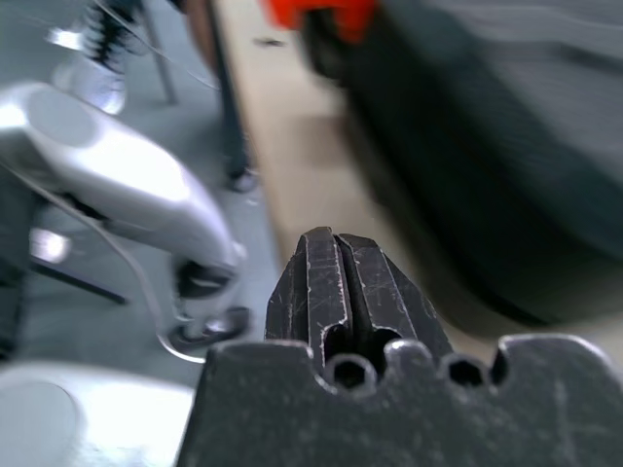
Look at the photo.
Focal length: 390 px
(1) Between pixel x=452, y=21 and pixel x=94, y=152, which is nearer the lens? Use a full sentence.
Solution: Between pixel x=94, y=152 and pixel x=452, y=21, the one that comes first in depth is pixel x=452, y=21.
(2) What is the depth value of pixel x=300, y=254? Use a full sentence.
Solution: The range from the camera to pixel x=300, y=254 is 79 mm.
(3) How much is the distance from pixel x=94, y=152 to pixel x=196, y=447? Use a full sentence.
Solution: The straight-line distance between pixel x=94, y=152 and pixel x=196, y=447 is 350 mm.
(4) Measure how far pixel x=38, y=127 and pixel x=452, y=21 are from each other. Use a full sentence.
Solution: Going straight from pixel x=38, y=127 to pixel x=452, y=21 covers 334 mm.
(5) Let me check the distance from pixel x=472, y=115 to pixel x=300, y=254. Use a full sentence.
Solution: The distance of pixel x=472, y=115 from pixel x=300, y=254 is about 55 mm.
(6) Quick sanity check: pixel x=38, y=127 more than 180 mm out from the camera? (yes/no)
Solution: yes
